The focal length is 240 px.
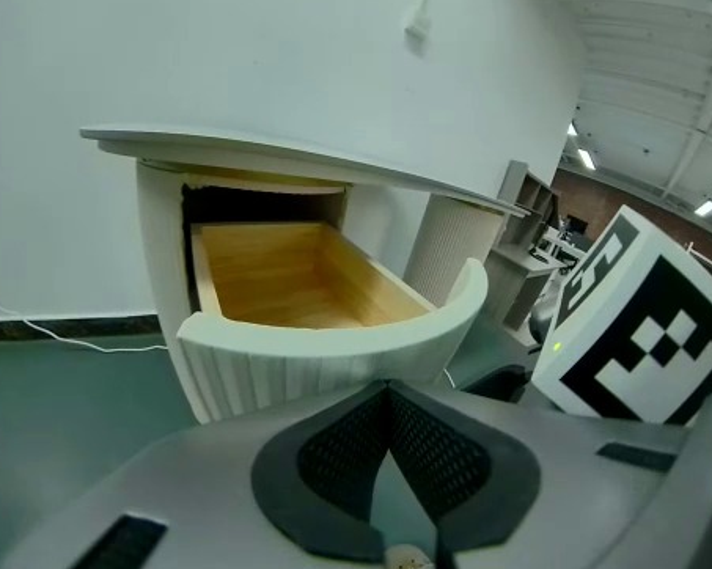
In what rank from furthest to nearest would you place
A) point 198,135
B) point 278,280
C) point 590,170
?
1. point 590,170
2. point 278,280
3. point 198,135

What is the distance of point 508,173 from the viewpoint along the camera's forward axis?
4.131 ft

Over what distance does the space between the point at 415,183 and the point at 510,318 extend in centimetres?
169.6

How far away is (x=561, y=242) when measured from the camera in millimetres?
2734

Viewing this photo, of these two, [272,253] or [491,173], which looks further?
[491,173]

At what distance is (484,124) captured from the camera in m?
0.99

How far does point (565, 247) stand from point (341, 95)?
12.447 feet

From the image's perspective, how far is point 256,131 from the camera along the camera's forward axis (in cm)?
63.2

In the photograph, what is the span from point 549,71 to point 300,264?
2.07 metres

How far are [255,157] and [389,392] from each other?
0.20 m

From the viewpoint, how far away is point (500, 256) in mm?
1369

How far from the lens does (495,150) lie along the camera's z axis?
1.13m

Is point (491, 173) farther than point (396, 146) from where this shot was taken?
Yes

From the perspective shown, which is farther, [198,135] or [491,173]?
[491,173]

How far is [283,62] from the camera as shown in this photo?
539 millimetres

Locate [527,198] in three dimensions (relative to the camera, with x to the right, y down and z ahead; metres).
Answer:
(1.224, -0.607, 1.379)

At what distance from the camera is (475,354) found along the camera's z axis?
1.22 m

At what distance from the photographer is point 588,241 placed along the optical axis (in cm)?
267.5

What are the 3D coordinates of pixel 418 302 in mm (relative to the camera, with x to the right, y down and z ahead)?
(73, 22, 270)

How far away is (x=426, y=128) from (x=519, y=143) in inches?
33.98

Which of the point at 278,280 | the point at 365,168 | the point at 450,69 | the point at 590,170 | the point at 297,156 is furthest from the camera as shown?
the point at 590,170

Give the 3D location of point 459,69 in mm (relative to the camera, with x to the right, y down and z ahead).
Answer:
(446, -964, 759)

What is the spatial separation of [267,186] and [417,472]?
32.2 centimetres
